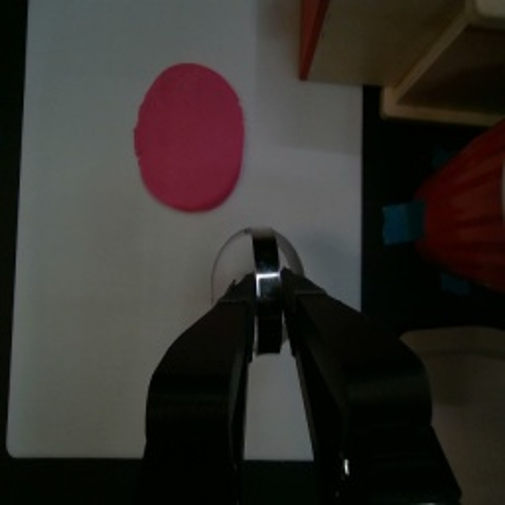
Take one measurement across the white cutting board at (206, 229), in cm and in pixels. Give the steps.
Physical size ~ 26.7 cm
Edges: (18, 227), (359, 231)
Size in the image = sqrt((359 - 18)**2 + (231 - 227)**2) = 341 px
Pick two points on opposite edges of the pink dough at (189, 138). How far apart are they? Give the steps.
Physical size ~ 8.5 cm
Edges: (135, 138), (243, 138)
Size in the image = 243 - 135 = 108 px
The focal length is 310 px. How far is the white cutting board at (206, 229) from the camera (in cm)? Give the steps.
Distance from the camera = focal length * physical size / size in the image = 310 * 26.7 / 341 = 24.3 cm
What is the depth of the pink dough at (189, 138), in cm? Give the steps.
Distance from the camera = focal length * physical size / size in the image = 310 * 8.5 / 108 = 24.4 cm
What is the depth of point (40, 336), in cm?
23.5
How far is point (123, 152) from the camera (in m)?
0.241
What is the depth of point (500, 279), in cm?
17.6
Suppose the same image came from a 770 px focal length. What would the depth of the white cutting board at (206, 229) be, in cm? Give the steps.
Distance from the camera = focal length * physical size / size in the image = 770 * 26.7 / 341 = 60.3 cm
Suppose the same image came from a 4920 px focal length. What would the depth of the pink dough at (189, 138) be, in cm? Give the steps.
Distance from the camera = focal length * physical size / size in the image = 4920 * 8.5 / 108 = 387.2 cm
